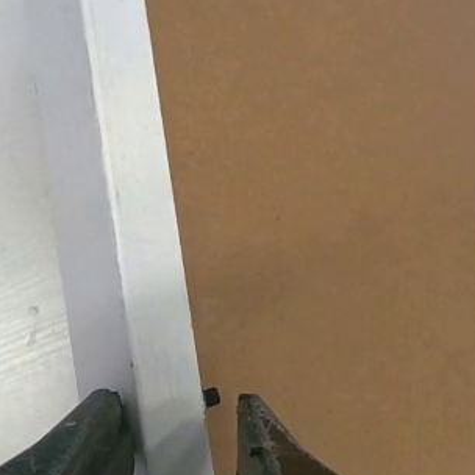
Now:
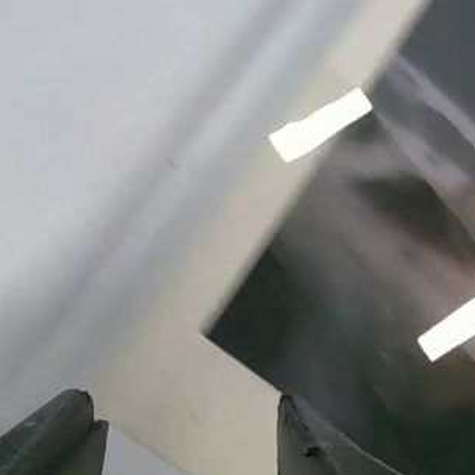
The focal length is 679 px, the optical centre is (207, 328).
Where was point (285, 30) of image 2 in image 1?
out of view
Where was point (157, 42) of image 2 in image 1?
out of view
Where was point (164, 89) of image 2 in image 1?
out of view
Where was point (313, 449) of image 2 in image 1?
on the gripper
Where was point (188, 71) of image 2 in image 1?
out of view
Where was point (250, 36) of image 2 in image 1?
out of view
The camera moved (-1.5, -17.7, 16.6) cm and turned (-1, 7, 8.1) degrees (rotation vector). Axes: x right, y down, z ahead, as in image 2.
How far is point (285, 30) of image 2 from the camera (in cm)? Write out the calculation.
Same point in image 1: out of view, so can't triangulate
Depth ≈ 27.1 cm
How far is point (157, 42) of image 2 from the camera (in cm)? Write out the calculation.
Same point in image 1: out of view, so can't triangulate
Depth ≈ 25.7 cm
